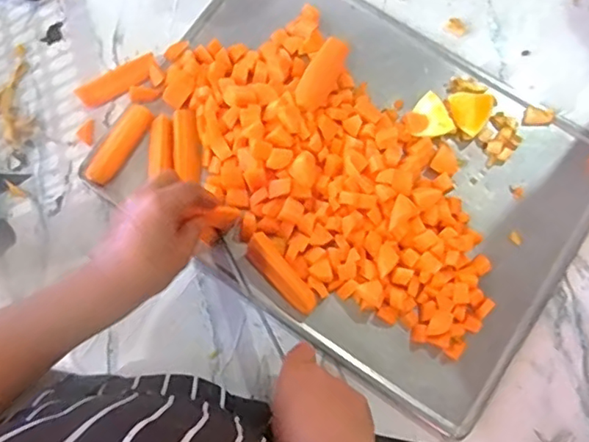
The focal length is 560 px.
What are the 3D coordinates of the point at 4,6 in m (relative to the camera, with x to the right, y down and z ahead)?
(-0.328, -0.242, 0.632)

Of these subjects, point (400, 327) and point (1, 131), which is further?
point (1, 131)

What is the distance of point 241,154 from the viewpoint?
0.551 metres

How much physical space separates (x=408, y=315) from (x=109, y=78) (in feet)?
1.287

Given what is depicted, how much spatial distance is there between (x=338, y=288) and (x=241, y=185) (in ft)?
0.457

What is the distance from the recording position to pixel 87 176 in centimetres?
55.7

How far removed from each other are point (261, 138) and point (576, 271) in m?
0.333

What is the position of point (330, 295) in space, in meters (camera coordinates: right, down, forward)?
(0.034, 0.070, 0.528)

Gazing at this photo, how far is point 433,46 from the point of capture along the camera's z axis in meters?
0.607

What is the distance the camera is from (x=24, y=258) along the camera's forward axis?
0.555 m

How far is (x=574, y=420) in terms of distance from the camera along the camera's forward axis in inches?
19.98

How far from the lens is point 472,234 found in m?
0.544

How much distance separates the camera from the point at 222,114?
1.827ft

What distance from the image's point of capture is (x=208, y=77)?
0.577 metres

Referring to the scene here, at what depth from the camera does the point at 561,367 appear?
52.0cm

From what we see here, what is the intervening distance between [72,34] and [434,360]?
1.664ft

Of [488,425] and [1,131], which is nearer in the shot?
[488,425]

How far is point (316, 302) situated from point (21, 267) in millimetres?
292

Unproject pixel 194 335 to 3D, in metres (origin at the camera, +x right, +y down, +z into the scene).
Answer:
(-0.096, 0.109, 0.536)

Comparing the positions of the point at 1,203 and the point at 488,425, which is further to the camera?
the point at 1,203

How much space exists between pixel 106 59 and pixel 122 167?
0.130m
